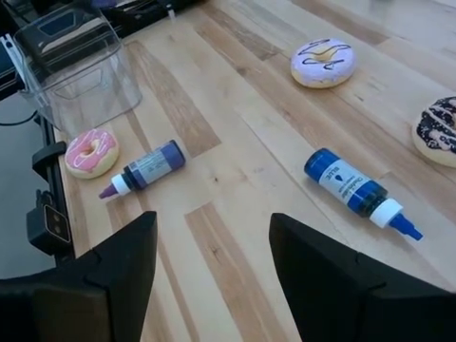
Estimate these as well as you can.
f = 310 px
In this image, the depth of the bottle at (357, 190) is roughly 292 millimeters.
To center on the bottle at (357, 190), the arm must translate right.
In the gripper's forward direction, the gap from the tips to the donut at (449, 129) measures 206 millimeters.
